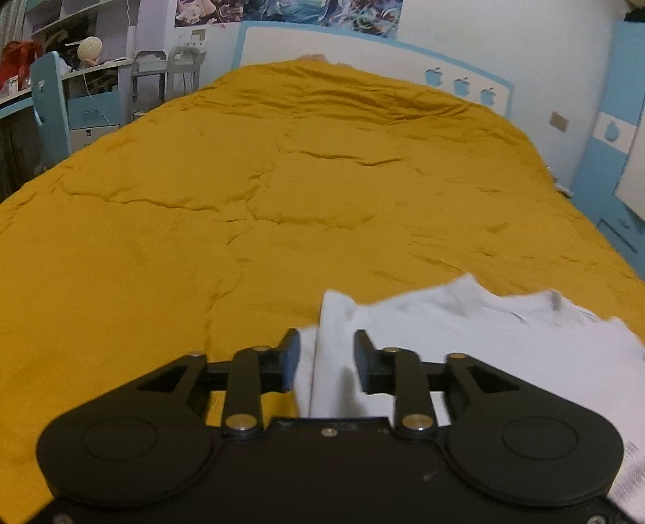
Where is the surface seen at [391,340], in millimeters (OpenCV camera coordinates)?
(46, 60, 227)

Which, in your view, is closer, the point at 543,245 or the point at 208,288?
the point at 208,288

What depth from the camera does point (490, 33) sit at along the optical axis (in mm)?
1113

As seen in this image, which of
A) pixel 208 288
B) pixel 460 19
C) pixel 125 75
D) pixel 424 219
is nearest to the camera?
pixel 208 288

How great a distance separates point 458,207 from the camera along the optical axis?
538mm

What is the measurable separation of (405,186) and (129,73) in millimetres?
1262

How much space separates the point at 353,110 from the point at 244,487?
3.743ft

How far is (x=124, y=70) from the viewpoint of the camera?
87.3cm

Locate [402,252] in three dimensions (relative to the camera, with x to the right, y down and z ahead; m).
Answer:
(0.086, -0.012, 0.362)

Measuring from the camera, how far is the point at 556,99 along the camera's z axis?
1282 mm

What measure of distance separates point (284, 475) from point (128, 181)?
0.459 m

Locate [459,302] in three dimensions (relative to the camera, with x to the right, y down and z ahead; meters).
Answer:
(0.123, 0.038, 0.272)

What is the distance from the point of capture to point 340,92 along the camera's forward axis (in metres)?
1.001

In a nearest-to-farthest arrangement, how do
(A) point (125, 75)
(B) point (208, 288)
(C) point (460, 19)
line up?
(B) point (208, 288) < (A) point (125, 75) < (C) point (460, 19)

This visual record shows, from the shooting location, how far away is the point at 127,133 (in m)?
0.499

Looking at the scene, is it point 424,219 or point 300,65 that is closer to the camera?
point 424,219

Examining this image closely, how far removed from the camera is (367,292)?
11.41 inches

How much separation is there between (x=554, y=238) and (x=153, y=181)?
771 millimetres

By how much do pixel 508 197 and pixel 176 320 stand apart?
30.96 inches

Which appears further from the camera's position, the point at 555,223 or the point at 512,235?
the point at 555,223

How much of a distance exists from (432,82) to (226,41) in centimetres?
107.8

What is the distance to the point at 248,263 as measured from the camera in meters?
0.289

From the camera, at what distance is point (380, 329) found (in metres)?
0.239
